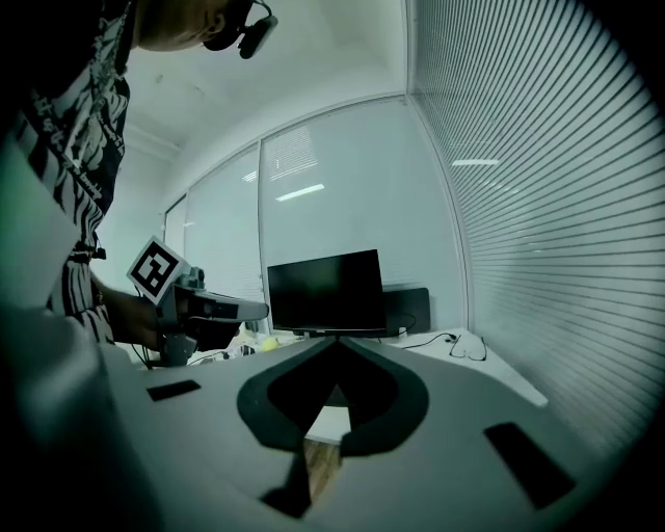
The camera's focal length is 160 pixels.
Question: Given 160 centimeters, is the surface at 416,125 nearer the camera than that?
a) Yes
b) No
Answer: a

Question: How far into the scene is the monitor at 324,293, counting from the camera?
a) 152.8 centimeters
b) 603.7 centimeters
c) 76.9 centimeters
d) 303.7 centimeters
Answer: c

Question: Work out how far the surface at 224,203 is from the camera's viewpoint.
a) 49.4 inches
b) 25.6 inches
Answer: a

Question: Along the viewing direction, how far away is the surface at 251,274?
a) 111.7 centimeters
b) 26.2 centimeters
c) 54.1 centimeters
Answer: a

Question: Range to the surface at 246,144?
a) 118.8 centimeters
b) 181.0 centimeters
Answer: a

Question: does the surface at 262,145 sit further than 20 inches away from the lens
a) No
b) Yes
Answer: b

